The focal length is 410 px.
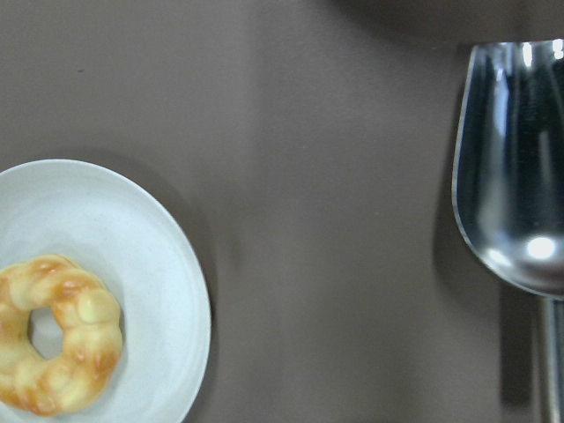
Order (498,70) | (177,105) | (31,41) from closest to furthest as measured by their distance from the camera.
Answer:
(498,70) < (177,105) < (31,41)

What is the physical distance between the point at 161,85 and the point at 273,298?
0.468ft

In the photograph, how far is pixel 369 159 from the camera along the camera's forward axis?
0.758 ft

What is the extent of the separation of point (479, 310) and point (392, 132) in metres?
0.109

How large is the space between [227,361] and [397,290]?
4.31 inches

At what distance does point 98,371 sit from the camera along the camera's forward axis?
0.226 meters

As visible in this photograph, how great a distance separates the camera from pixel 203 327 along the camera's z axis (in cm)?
24.0

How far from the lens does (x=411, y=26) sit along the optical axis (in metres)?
0.226

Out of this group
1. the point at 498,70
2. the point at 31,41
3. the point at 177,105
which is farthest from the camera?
the point at 31,41

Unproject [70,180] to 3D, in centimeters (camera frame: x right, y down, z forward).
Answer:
(-12.9, -1.8, 24.7)

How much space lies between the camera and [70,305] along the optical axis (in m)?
0.224

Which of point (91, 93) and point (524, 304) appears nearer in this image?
point (524, 304)

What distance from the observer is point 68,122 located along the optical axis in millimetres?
252

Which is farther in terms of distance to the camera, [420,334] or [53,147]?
[53,147]

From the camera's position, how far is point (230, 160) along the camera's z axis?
0.236 metres

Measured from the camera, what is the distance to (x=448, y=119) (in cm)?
22.3

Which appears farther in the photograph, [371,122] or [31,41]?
[31,41]

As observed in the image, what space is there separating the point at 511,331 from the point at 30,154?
304 mm

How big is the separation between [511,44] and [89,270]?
27.4cm

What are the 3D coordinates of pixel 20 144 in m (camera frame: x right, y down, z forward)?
(-0.168, -0.042, 0.260)

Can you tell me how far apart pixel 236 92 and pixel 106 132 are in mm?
84

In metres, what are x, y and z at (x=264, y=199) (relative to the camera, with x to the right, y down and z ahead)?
(-0.011, -0.006, 0.234)

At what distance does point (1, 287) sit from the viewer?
23.0 cm
